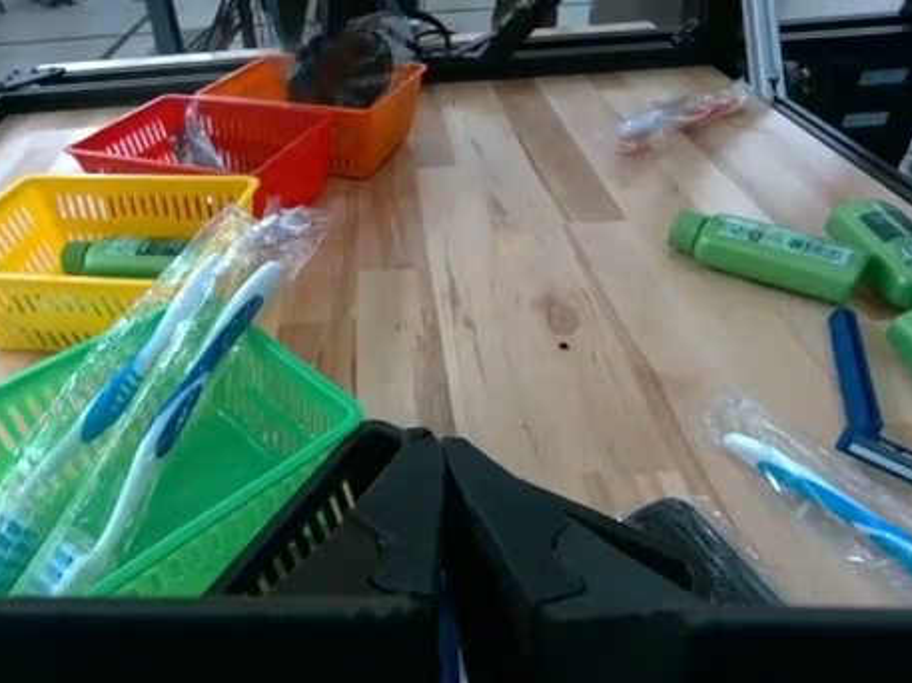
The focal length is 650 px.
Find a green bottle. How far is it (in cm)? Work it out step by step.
Pixel: (763, 252)
Edges: (758, 280), (773, 228)
Apparent span = sqrt((773 - 758)^2 + (280 - 228)^2) = 54 px
True span: about 3.0 cm
Depth = focal length * true span / apparent span = 650 * 3.0 / 54 = 36.1 cm
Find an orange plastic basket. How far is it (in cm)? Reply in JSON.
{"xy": [368, 130], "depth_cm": 47.4}
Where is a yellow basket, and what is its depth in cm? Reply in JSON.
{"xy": [30, 308], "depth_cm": 32.5}
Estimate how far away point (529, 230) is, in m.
0.432
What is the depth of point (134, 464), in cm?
23.4
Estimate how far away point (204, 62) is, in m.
0.732
